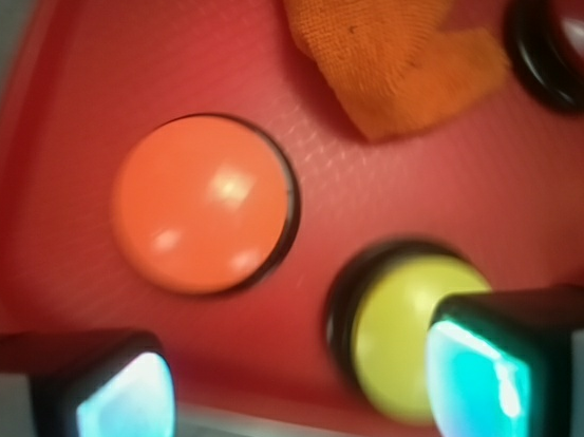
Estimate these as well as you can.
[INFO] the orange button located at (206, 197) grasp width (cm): 7.4
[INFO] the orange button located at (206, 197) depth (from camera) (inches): 5.4
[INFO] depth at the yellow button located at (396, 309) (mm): 146
